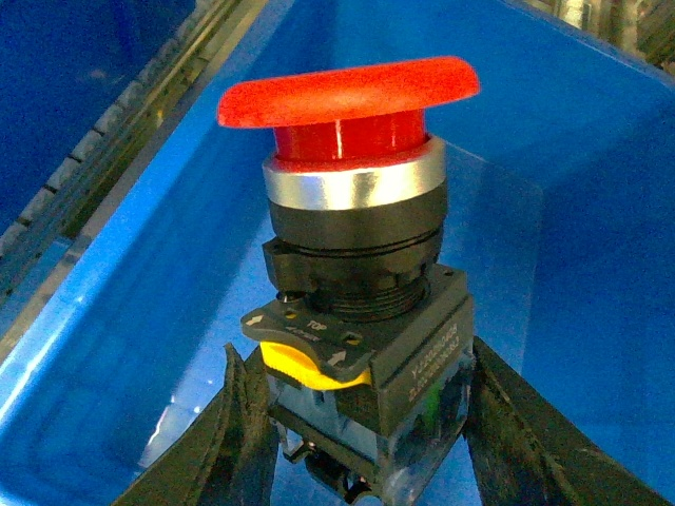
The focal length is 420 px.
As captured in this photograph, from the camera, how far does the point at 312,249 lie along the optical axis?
2.87 inches

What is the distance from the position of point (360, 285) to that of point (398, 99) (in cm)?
3.0

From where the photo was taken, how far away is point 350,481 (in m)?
0.083

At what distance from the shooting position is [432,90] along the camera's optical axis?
0.207 feet

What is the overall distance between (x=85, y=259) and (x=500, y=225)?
0.400 meters

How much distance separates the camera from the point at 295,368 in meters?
0.072

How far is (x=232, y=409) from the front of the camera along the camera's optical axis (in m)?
0.072

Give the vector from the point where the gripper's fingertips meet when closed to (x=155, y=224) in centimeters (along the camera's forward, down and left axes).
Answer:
(10.4, -3.9, 9.7)

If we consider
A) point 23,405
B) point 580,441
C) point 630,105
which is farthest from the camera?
point 630,105

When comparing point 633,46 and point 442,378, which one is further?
point 633,46

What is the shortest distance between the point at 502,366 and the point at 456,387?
0.42 inches

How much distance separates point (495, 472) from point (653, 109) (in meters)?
0.427

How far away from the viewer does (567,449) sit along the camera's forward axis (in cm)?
6.5

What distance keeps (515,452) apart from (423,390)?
1.8 centimetres

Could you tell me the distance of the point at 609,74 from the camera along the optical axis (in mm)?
370

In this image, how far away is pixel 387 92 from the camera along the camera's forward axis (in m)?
0.061

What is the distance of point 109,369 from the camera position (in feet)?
0.699

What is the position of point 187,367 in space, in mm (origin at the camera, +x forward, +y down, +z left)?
(306, 80, 110)

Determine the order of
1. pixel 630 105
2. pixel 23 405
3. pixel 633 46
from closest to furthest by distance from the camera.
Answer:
pixel 23 405, pixel 630 105, pixel 633 46

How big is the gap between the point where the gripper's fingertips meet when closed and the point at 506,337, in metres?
0.348

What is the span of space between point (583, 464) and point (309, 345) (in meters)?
0.046

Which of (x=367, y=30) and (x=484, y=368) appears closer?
(x=484, y=368)

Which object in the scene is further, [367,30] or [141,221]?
[367,30]

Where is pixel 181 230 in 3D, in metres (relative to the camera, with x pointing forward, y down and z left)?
(0.234, -0.016, 0.087)

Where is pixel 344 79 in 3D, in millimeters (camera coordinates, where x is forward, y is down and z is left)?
(61, -26, -1)

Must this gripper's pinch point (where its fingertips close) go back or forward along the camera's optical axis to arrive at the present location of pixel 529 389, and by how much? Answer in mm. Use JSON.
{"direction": "back", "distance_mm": 22}

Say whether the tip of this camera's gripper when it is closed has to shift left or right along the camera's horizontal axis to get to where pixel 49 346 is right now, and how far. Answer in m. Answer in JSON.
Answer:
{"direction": "left", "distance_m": 0.122}
